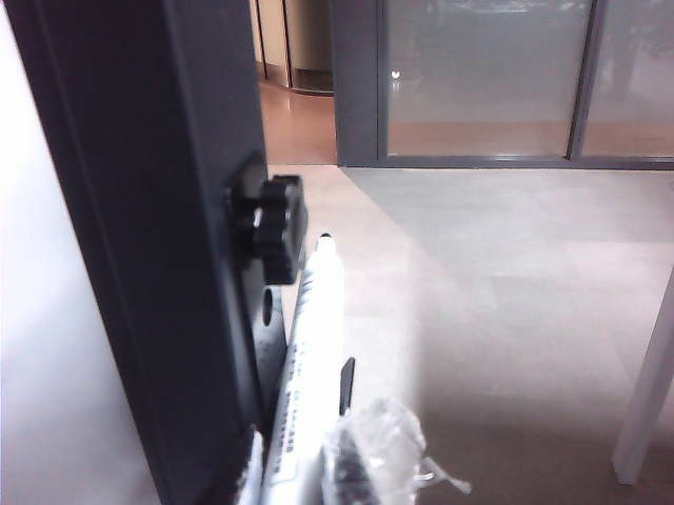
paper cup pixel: Not in the image
black ribbed knob pixel: 277,227
sensor-to-slim white plastic marker pen distance: 0.4 feet
measured distance the point at 439,314 to the point at 646,127: 6.0 feet
less depth (the point at 460,389 vs the point at 532,251): The point at 460,389
